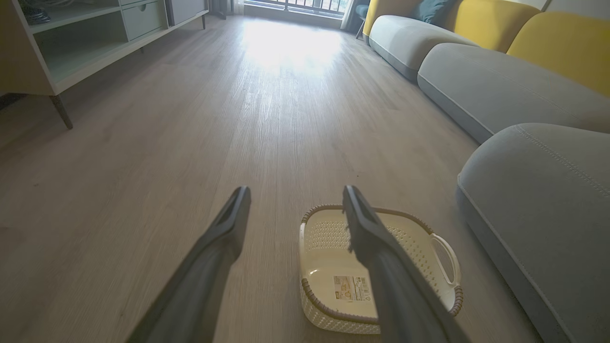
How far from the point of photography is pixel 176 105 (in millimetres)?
1091

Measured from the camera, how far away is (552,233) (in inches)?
17.78

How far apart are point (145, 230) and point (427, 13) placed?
2752 mm

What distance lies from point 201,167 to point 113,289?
1.352 ft

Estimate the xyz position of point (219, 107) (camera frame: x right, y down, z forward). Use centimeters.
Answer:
(-40.2, -27.9, 113.1)

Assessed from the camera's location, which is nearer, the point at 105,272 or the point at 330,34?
the point at 105,272

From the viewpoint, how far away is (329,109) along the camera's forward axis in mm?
1264

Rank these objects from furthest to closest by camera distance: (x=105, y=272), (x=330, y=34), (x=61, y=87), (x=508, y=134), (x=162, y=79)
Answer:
(x=330, y=34)
(x=162, y=79)
(x=61, y=87)
(x=508, y=134)
(x=105, y=272)

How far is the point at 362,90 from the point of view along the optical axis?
5.108ft

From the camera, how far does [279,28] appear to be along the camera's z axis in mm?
2703

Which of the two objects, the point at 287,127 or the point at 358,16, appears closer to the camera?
the point at 287,127

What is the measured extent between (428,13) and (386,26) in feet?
1.35

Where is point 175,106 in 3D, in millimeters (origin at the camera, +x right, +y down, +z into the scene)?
(-591, -270, 1077)

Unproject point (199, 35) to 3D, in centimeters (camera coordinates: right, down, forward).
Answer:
(-93.0, -116.8, 207.5)

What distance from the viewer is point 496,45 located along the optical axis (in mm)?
1598

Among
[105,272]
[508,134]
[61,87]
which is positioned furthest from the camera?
[61,87]

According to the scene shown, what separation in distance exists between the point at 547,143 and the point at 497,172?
0.390 ft

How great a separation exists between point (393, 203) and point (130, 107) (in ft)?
3.84

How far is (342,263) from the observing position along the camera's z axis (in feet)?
1.90

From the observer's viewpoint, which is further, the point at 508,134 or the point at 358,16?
the point at 358,16

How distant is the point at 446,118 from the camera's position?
54.80 inches

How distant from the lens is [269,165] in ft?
2.79

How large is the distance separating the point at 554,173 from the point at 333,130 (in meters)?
0.77
